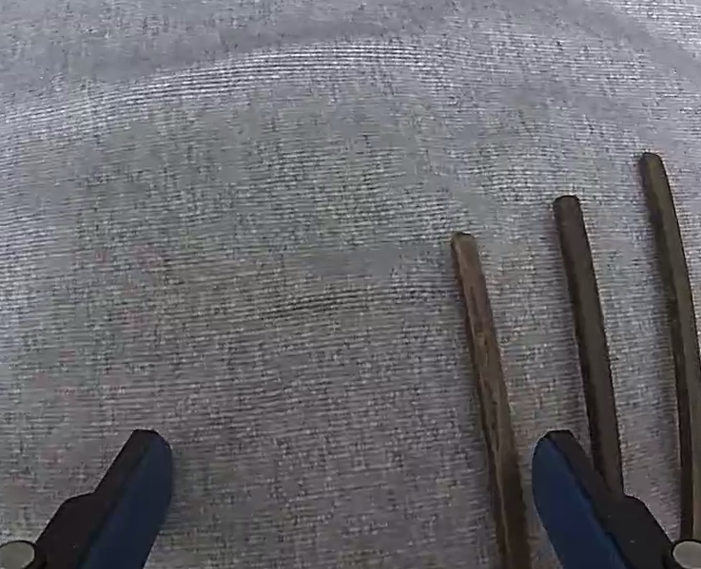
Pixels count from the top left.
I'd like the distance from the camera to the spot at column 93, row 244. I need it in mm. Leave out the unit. 135
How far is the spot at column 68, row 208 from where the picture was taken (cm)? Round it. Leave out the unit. 14
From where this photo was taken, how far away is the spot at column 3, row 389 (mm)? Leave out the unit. 121
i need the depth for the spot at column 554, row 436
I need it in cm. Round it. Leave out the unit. 11
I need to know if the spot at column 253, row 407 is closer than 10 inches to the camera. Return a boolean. True
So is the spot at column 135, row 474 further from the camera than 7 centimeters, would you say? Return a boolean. True
